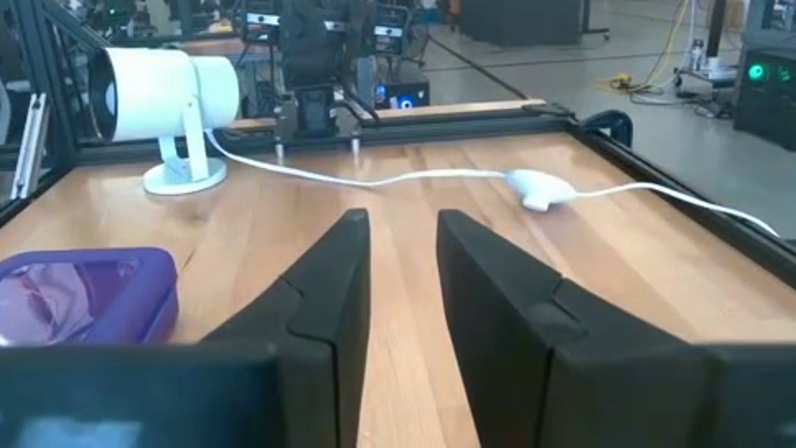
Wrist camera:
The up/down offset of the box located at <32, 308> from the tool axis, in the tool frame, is 16.2 centimeters down.
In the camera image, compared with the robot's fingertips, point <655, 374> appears lower.
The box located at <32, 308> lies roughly 33.9 centimeters from the fingertips.
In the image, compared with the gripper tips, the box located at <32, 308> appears lower.
